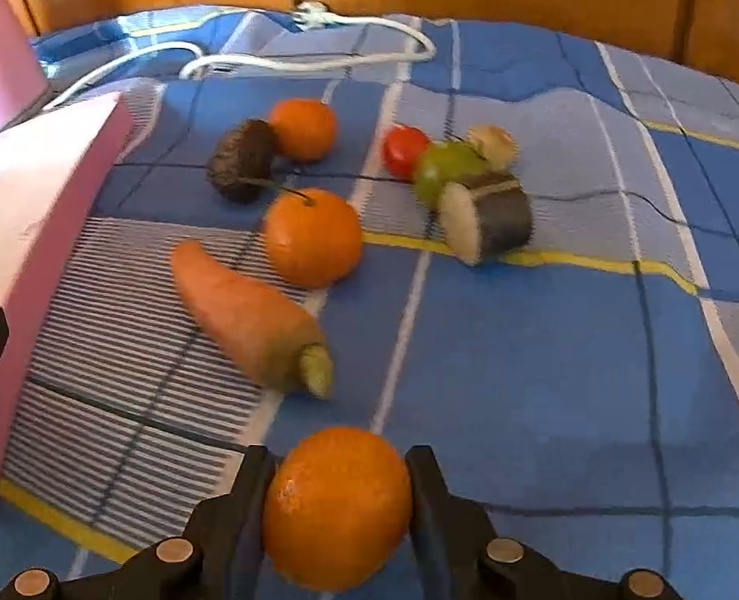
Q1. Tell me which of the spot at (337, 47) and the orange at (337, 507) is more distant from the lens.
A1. That would be the spot at (337, 47).

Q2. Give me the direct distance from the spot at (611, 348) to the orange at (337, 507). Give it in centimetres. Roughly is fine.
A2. Looks like 12 centimeters.

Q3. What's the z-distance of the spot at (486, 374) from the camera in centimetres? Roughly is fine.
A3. About 16 centimeters from the camera.

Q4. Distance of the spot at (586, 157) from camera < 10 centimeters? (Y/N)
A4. N

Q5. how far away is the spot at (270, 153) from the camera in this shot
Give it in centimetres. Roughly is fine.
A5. Around 22 centimeters.

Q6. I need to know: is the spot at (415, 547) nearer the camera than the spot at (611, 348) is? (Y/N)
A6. Y

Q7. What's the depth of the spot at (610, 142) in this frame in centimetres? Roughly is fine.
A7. Approximately 25 centimeters.

